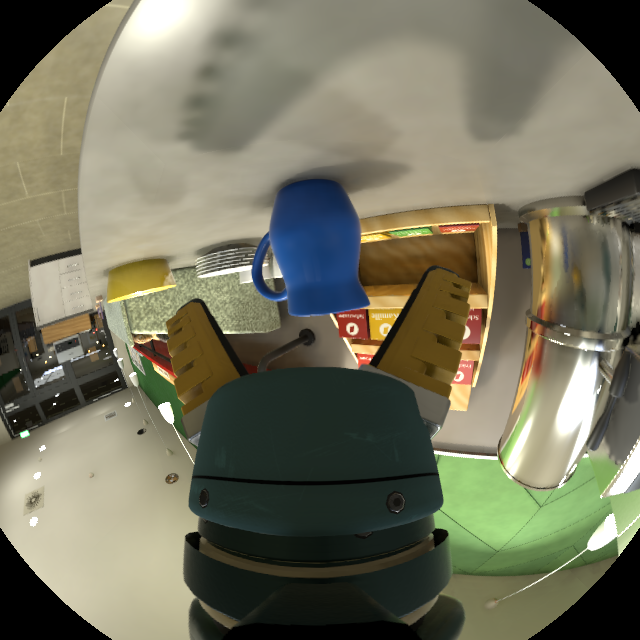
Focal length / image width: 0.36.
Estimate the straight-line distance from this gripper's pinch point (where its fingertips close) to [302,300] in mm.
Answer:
48

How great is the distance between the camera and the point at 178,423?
106.01 inches

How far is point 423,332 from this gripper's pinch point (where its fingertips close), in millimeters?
62

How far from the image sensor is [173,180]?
0.097 metres

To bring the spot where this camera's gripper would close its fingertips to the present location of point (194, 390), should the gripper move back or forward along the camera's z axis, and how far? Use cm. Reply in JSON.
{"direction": "back", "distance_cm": 5.0}

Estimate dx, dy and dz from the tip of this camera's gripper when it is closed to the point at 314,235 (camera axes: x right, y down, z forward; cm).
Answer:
(0.0, -4.7, 2.6)

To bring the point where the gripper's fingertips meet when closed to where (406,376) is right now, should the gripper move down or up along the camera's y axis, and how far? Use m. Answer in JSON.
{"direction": "down", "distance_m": 0.024}

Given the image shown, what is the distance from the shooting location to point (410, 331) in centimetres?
7.2

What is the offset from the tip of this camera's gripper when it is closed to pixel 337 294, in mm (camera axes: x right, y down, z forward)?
(16, -9, 44)

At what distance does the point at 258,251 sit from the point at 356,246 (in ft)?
0.310

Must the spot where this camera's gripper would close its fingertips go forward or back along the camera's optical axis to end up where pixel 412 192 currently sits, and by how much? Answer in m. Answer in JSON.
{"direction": "forward", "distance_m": 0.073}

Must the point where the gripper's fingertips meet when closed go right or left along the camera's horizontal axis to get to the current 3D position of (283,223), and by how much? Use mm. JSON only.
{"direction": "left", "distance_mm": 22}

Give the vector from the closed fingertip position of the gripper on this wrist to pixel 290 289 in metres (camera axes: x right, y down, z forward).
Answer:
(-0.019, -0.015, 0.054)

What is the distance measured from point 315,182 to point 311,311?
9.4 centimetres

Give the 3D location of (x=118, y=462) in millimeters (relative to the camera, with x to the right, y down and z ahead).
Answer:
(-3004, 2124, 1996)

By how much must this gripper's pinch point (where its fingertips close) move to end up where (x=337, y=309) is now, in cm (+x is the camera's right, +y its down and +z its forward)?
(1.6, 0.1, 4.4)

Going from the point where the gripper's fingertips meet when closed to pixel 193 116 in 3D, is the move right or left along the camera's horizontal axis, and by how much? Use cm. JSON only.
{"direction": "left", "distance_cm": 4.4}

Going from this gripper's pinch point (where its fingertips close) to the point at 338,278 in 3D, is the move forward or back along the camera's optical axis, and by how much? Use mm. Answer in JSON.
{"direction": "forward", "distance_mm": 42}

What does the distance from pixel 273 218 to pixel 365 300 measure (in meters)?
0.092

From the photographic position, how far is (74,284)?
64.17 inches
